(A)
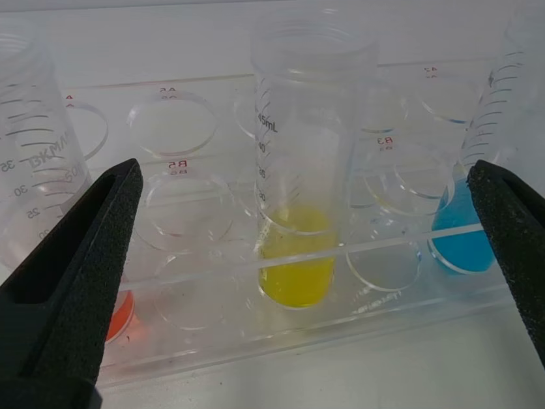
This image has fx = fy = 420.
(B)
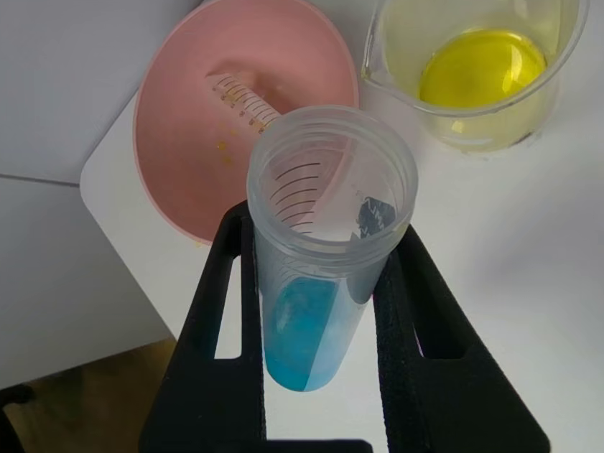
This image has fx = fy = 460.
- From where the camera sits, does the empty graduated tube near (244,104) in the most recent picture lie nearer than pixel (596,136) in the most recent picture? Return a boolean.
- False
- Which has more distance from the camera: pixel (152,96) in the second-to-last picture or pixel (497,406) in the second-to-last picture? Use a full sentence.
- Checking pixel (497,406) in the second-to-last picture against pixel (152,96) in the second-to-last picture, the farther from the camera turns out to be pixel (152,96) in the second-to-last picture.
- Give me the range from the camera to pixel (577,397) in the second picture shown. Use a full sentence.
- The photo places pixel (577,397) in the second picture shown at a depth of 27.1 cm.
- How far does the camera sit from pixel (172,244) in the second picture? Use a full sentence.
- In camera coordinates, pixel (172,244) in the second picture has a depth of 38.8 cm.
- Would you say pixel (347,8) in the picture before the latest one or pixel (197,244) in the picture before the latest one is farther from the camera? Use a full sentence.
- Comparing pixel (197,244) in the picture before the latest one and pixel (347,8) in the picture before the latest one, the more distant object is pixel (347,8) in the picture before the latest one.
